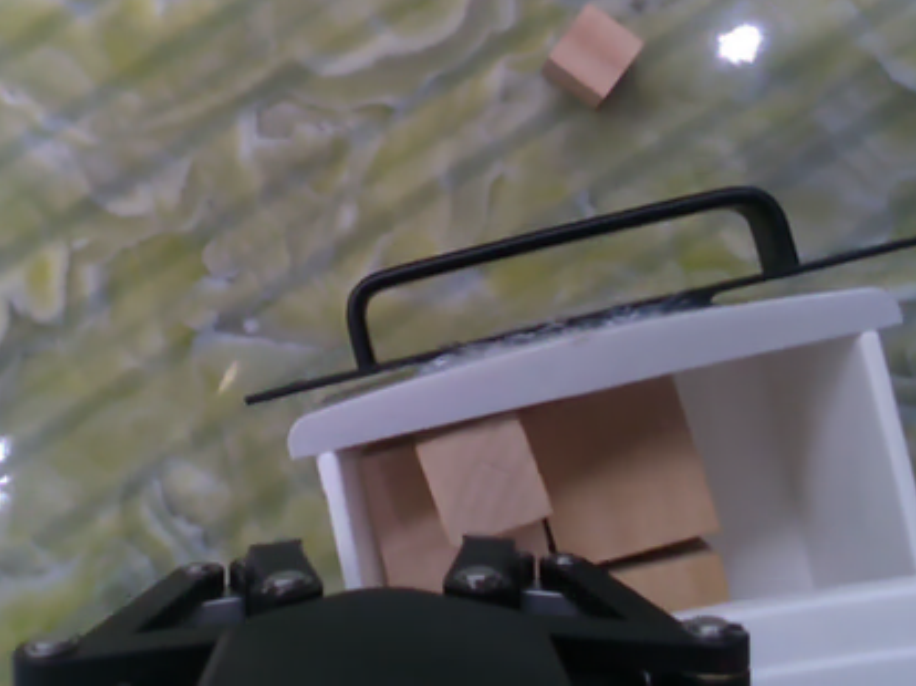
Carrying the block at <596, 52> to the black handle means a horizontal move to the right in the frame.
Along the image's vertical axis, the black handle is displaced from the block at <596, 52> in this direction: down.
